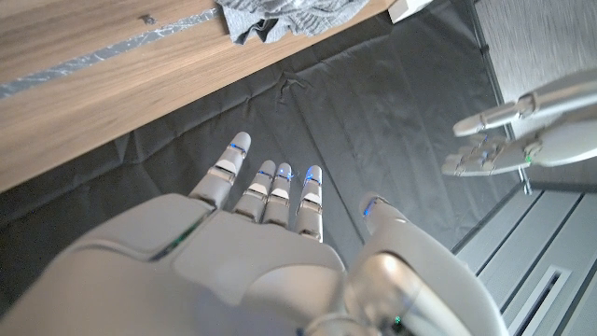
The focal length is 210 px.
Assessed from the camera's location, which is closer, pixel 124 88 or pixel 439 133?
pixel 124 88

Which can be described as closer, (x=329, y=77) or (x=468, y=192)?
(x=329, y=77)

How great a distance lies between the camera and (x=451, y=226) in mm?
747

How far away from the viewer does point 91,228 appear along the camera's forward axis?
42.9 cm

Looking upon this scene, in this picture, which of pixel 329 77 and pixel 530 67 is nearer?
pixel 329 77

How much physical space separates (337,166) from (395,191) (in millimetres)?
225

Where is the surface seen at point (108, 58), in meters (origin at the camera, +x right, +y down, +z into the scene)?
(-0.208, -0.119, 0.231)

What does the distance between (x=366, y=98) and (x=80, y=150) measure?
2.280 feet

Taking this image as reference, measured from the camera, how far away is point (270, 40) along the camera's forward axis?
31.1 centimetres

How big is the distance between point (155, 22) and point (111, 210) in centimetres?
39.4

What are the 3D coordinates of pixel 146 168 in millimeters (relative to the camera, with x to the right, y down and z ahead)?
(-328, -10, 457)

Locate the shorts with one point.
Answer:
[280,19]

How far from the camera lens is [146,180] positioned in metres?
0.456

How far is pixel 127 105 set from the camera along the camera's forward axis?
1.146 ft

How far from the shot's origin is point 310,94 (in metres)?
0.568

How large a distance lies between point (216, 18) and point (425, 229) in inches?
31.03

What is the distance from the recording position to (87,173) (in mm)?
430

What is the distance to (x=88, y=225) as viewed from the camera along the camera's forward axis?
0.428 m
